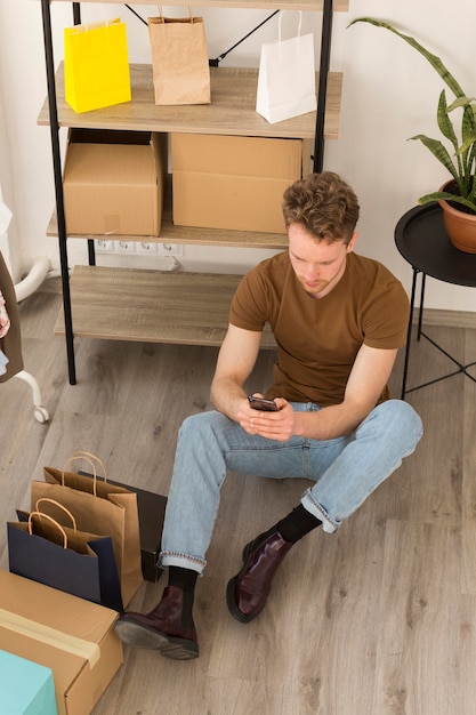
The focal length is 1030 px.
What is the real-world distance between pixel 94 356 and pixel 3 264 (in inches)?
33.5

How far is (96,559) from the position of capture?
2254 mm

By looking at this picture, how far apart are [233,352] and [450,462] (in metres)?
0.78

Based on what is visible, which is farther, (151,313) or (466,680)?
(151,313)

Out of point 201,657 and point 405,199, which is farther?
point 405,199

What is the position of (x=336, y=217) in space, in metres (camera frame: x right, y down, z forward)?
(0.22, -0.31, 2.28)

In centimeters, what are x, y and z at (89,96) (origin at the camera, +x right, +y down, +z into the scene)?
(-38, -67, 266)

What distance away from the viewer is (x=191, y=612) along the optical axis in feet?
7.86

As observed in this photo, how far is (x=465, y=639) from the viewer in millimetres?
2473

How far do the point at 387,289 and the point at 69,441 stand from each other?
1.07 metres

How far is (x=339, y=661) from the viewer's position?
2.42 metres

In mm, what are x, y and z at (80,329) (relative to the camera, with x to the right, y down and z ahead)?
(-475, -84, 3111)

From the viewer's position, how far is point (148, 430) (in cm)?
303

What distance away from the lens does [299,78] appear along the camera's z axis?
261 centimetres

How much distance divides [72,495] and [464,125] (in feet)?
4.60

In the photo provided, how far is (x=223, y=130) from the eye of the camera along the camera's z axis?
2.61m

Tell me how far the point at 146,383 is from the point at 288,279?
853mm

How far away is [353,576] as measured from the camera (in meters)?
2.62

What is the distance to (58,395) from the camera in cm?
313

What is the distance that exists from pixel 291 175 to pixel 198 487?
0.88m
